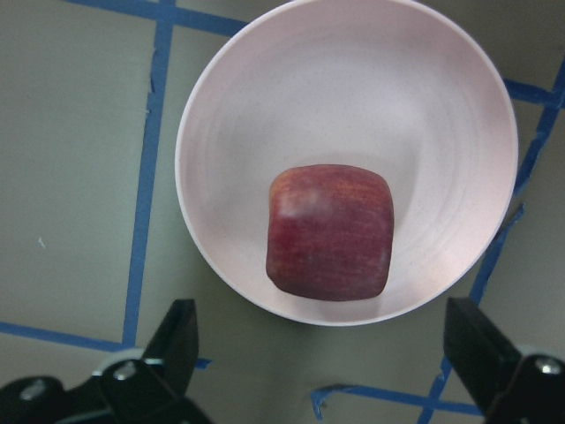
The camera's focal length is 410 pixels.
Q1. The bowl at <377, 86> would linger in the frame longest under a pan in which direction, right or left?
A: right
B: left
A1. A

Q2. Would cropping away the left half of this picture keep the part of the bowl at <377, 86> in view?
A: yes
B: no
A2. A

